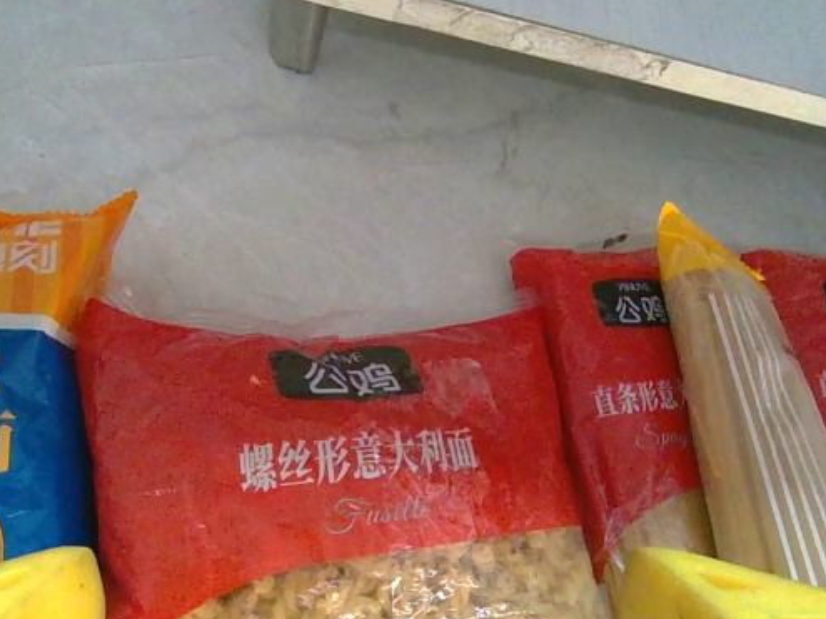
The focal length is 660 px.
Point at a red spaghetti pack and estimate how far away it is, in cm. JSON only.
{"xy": [341, 543], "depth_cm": 18.6}
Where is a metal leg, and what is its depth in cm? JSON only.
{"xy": [296, 20], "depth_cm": 27.9}
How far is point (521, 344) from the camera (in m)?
0.248
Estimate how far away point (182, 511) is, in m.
0.179
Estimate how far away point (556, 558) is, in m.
0.213
